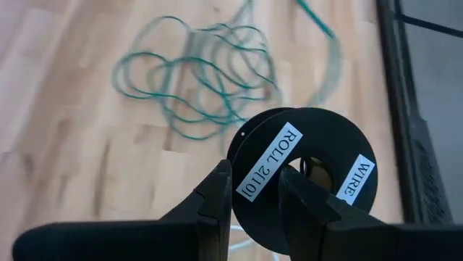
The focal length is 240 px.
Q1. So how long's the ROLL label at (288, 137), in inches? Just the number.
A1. 1.5

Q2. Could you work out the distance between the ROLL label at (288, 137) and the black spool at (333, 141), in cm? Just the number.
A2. 2.2

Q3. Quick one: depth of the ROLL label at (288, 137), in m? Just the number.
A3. 0.106

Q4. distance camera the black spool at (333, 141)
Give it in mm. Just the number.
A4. 109

